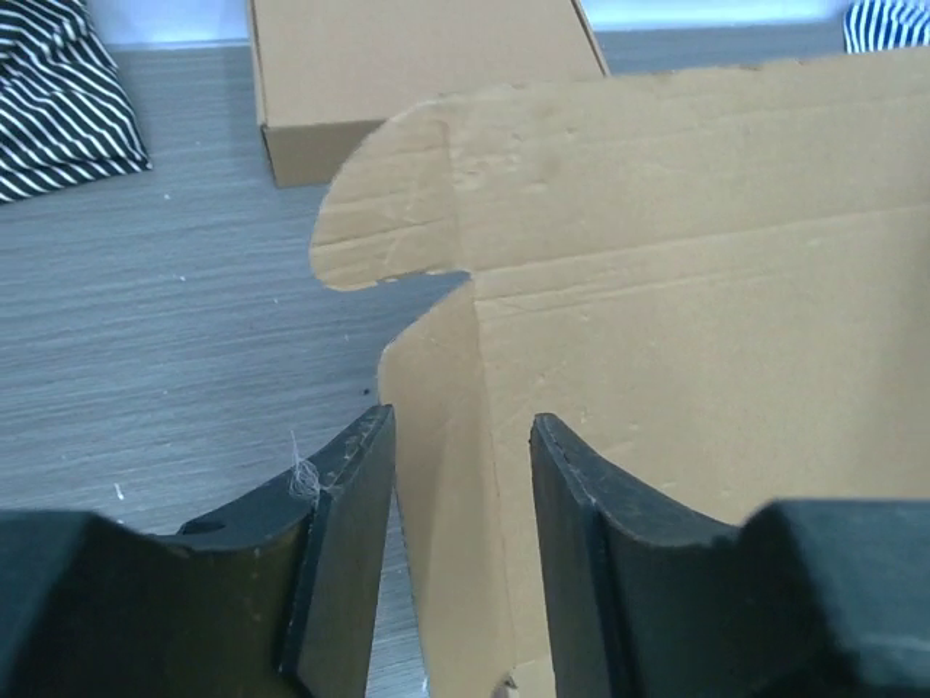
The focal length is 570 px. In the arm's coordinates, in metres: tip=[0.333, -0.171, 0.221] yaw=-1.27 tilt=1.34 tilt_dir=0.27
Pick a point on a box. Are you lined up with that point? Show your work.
Box: at (340, 64)
Going straight down, the gripper lands at: (416, 535)
Error right in the image ≈ -0.071 m
Error up in the image ≈ 0.310 m
Image right, in the arm's axes = (cos(yaw), sin(yaw)) = (cos(-1.27), sin(-1.27)) = (0.296, -0.955)
Image up, in the arm's axes = (-sin(yaw), cos(yaw)) = (0.955, 0.296)
Move = error right × image right + error up × image up = -0.071 × (0.296, -0.955) + 0.310 × (0.955, 0.296) = (0.275, 0.160) m
Goal = tip + move = (0.333, -0.171) + (0.275, 0.160) = (0.608, -0.011) m
Length of the move = √(0.275² + 0.160²) = 0.318 m
Lined up (within 0.02 m)? 0.318 ≥ 0.02, so no
